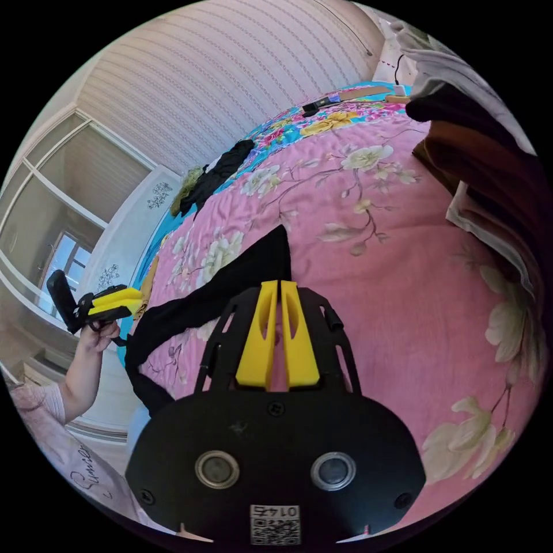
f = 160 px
the point at (352, 194) compared to the point at (193, 382), nearer:
The point at (352, 194).
the point at (144, 292) vs the point at (400, 173) farther:
The point at (144, 292).
farther from camera (the point at (329, 265) vs the point at (154, 192)):
The point at (154, 192).
measured distance the point at (329, 265) to the point at (307, 194):
15.5 cm.
the point at (307, 194) distance from viewpoint:
26.1 cm.
est. distance the point at (144, 292) to the point at (352, 194):
100.1 cm.
